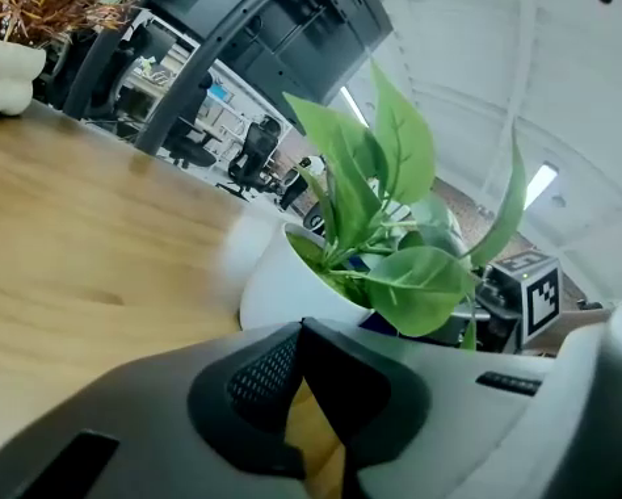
Tell me how far into the scene the point at (389, 66) sits, measured from the camera.
A. 1.88 meters B. 3.08 meters
Answer: A
Depth of the point at (428, 105) from the viewer?
A. 0.50 meters B. 1.06 meters C. 4.73 meters D. 2.24 meters
Answer: D
What is the direct line distance between the point at (389, 66) and the point at (478, 222)?
A. 4.76 meters B. 2.71 meters C. 8.37 meters D. 1.54 meters
Answer: B
